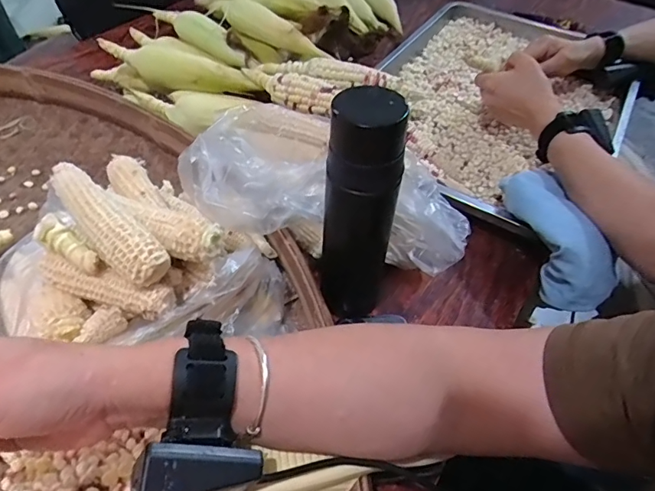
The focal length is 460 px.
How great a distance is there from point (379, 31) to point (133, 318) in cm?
81.7

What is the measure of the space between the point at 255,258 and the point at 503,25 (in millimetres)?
909

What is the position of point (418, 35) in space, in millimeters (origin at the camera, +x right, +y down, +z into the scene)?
(188, -432, 954)

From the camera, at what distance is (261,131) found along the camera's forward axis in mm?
592

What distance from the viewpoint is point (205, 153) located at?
1.482 ft

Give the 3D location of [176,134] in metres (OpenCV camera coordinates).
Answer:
(-0.189, -0.139, 0.579)

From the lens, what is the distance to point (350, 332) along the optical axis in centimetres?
33.0

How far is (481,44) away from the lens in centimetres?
100.1

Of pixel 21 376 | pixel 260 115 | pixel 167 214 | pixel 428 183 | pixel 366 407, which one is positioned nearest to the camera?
pixel 21 376

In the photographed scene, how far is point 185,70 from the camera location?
674mm

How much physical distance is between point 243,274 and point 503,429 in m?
0.25

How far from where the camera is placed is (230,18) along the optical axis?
0.81m

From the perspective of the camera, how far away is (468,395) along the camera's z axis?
1.015 ft

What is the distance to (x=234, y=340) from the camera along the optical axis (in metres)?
0.30

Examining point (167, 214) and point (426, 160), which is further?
point (426, 160)

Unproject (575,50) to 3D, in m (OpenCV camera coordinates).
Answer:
(0.418, -0.329, 0.780)

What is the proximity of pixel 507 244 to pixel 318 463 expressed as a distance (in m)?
0.40

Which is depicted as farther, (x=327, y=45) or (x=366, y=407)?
(x=327, y=45)

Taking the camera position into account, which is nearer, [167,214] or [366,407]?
[366,407]

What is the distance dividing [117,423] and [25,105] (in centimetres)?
61.0

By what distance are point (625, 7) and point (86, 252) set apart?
66.59 inches

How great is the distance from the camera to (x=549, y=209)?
535 mm

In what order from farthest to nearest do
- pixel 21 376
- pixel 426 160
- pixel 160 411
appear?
pixel 426 160
pixel 160 411
pixel 21 376
